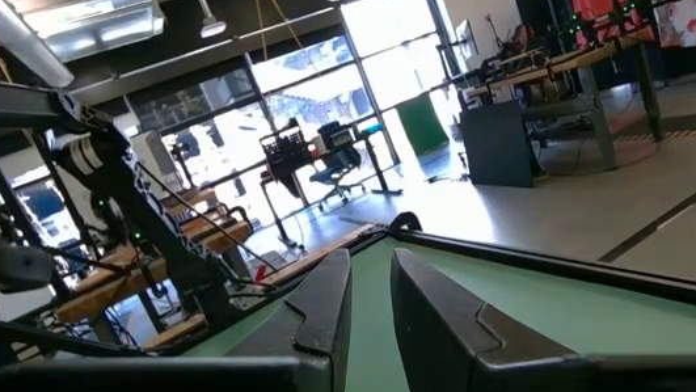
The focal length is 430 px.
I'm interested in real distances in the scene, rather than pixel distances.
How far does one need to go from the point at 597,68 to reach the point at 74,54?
4.003 m

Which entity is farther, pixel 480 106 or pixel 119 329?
pixel 480 106

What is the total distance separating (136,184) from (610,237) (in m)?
2.014

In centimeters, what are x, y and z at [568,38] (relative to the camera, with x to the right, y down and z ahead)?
(146.8, -104.8, 284.6)

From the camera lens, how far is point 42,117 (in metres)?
0.457

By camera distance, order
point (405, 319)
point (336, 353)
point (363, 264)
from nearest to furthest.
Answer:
1. point (336, 353)
2. point (405, 319)
3. point (363, 264)

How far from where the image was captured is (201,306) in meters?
0.744

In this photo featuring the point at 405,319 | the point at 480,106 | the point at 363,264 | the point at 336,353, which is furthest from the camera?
the point at 480,106

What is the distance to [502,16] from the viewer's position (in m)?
3.607

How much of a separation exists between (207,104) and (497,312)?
13.255 ft

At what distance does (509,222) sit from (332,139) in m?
1.659

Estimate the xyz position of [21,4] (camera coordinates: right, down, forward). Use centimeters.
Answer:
(-214.1, -125.6, 272.5)

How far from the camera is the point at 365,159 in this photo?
3876mm

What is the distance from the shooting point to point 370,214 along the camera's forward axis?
3606mm

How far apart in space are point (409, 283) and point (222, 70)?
4.072 m

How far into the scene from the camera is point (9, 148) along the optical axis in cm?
316.6

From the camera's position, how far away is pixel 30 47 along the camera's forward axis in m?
2.756

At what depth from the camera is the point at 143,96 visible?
3666mm

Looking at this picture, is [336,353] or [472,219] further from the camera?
[472,219]

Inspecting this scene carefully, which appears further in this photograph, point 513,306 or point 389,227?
point 389,227

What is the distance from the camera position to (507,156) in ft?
9.774

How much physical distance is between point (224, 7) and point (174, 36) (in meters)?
0.505

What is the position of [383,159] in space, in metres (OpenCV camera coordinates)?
(0.329, -0.342, 3.980)
